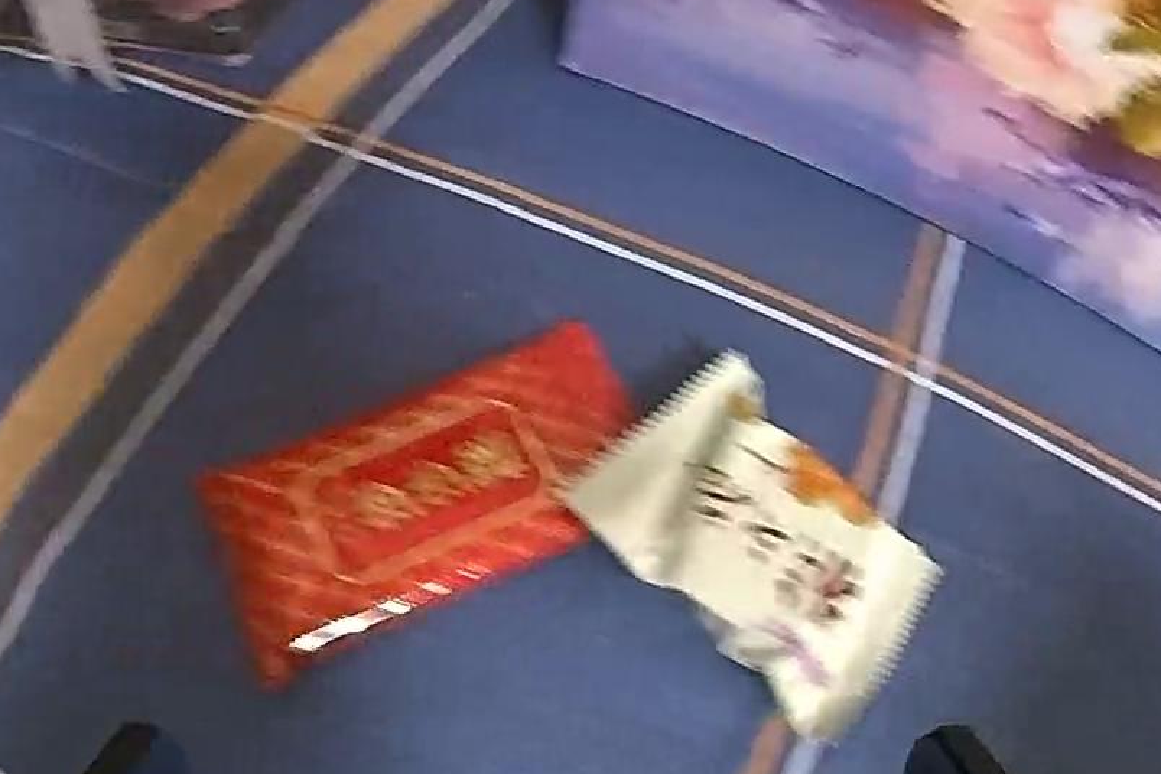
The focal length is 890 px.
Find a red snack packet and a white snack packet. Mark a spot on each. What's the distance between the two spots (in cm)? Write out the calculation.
Red snack packet: at (413, 500), depth ≈ 21.9 cm
White snack packet: at (760, 543), depth ≈ 21.0 cm
Offset in the image plane ≈ 8.6 cm
Depth offset = 21.9 - 21.0 = 0.9 cm
Straight-line distance = √(offset in the image plane² + depth offset²) = √(8.6² + 0.9²) = 8.6 cm
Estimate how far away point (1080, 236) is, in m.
0.26
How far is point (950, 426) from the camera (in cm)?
25.1
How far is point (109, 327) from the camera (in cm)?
24.8
